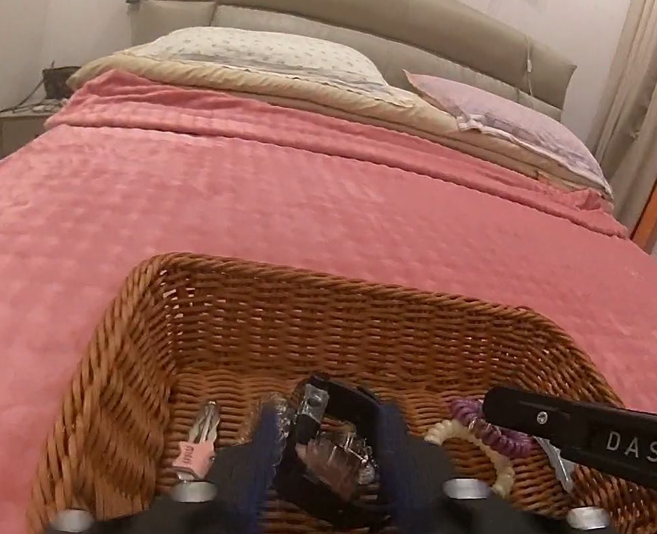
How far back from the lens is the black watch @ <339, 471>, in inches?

~5.4 in.

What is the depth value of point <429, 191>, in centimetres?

~73.0 cm.

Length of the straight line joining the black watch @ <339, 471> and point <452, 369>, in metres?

~0.145 m.

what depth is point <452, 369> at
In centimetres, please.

~25.9 cm.

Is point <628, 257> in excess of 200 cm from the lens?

No.

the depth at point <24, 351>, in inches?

~7.8 in.

